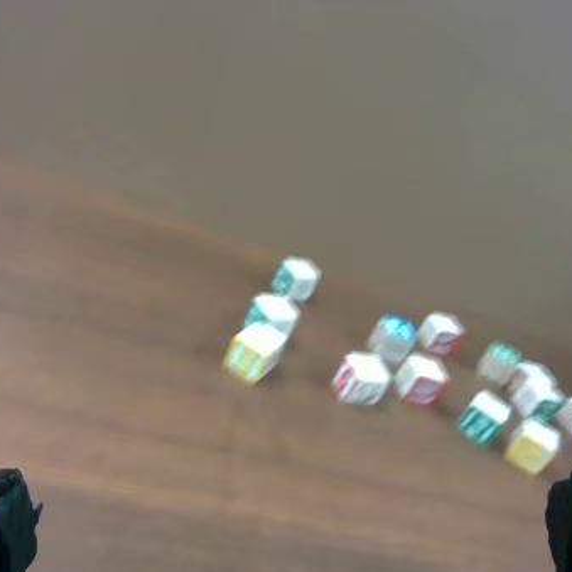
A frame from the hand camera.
If a plate must go to the left of both the pale wooden cube seen at (360, 382) and the bee cube seen at (537, 439) in the image, which one must it go beside, the pale wooden cube seen at (360, 382) or the bee cube seen at (537, 439)? Format: JSON
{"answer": "the pale wooden cube"}
Does nudging the pale wooden cube seen at (360, 382) on its right side, as the camera sees it, move it closer or farther, relative to the bee cube seen at (537, 439)? Format: JSON
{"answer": "farther"}
